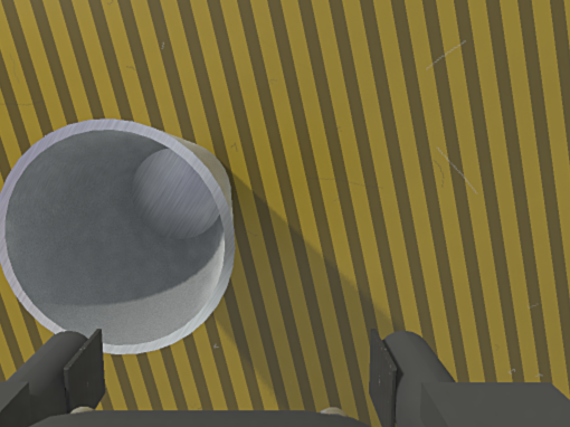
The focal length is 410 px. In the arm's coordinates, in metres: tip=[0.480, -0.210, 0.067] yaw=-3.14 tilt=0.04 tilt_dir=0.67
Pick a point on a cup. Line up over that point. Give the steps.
Cup: pixel (117, 234)
Where the gripper would land: (257, 244)
Gap right in the image ~ -0.059 m
Gap up in the image ~ 0.012 m
Image right, in the arm's axes = (cos(yaw), sin(yaw)) = (cos(-3.14), sin(-3.14)) = (-1.000, -0.002)
Image up, in the arm's axes = (-sin(yaw), cos(yaw)) = (0.002, -1.000)
Move = gap right * image right + gap up * image up = -0.059 * (-1.000, -0.002) + 0.012 * (0.002, -1.000) = (0.059, -0.012) m
Goal = tip + move = (0.480, -0.210) + (0.059, -0.012) = (0.539, -0.222) m
Distance to move = sqrt(0.059**2 + (-0.012)**2) = 0.060 m
Lined up before the move (within 0.02 m)? 0.060 >= 0.02, so no
